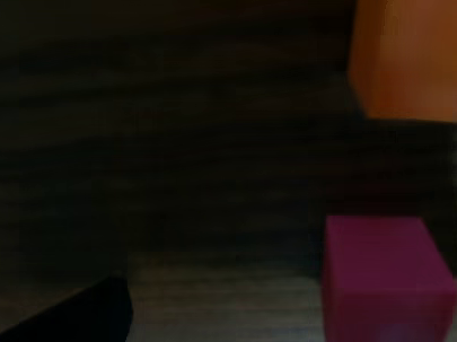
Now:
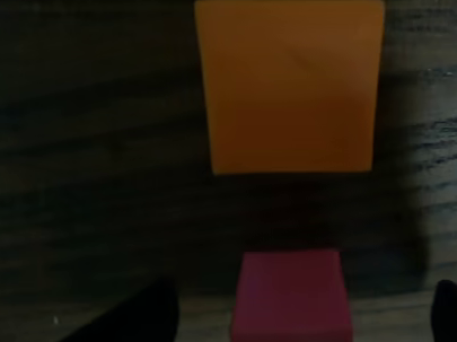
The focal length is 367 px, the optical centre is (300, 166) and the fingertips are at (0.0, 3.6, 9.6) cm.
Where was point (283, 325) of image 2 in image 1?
[386, 288]
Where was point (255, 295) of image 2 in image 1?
[348, 257]
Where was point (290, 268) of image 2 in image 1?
[375, 233]
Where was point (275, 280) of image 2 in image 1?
[364, 244]
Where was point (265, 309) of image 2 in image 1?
[363, 272]
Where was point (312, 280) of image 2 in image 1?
[400, 246]
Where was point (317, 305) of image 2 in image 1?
[414, 270]
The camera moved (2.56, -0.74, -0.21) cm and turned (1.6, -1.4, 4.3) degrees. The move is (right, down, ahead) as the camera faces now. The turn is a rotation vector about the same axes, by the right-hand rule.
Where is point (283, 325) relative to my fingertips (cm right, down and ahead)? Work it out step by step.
In image 1: (386, 288)
Lens distortion: small
Without the rotation = (386, 288) rotated by (-1.6, 1.4, -4.3) degrees = (406, 293)
Disparity in x = 406 - 283 = 123 px
Pixels from centre = 406 - 300 = 106 px
Depth = (focal length * move right - pixels from centre * move ahead) / disparity = (367 * 2.56 - 106 * (-0.21)) / 123 = (939.52 - (-22.26)) / 123 = 961.78 / 123 = 7.8 cm
Right of the camera = (x - centre x) * depth / focal length = (283 - 300) * 7.8 / 367 = -0.4 cm
Down from the camera = (y - centre y) * depth / focal length = (325 - 166) * 7.8 / 367 = 3.4 cm
From the fingertips = (right, down, depth) - fingertips = (-0.4, 3.4, 7.8) - (0.0, 3.6, 9.6) = (-0.4, -0.2, -1.8) cm
Between the fingers? yes
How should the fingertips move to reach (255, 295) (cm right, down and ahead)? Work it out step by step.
In image 1: (348, 257)
Lens distortion: small
Without the rotation = (348, 257) rotated by (-1.6, 1.4, -4.3) degrees = (365, 264)
Disparity in x = 365 - 255 = 110 px
Pixels from centre = 365 - 300 = 65 px
Depth = (focal length * move right - pixels from centre * move ahead) / disparity = (367 * 2.56 - 65 * (-0.21)) / 110 = (939.52 - (-13.65)) / 110 = 953.17 / 110 = 8.7 cm
Right of the camera = (x - centre x) * depth / focal length = (255 - 300) * 8.7 / 367 = -1.1 cm
Down from the camera = (y - centre y) * depth / focal length = (295 - 166) * 8.7 / 367 = 3.1 cm
From the fingertips = (right, down, depth) - fingertips = (-1.1, 3.1, 8.7) - (0.0, 3.6, 9.6) = (-1.1, -0.5, -0.9) cm
Between the fingers? yes
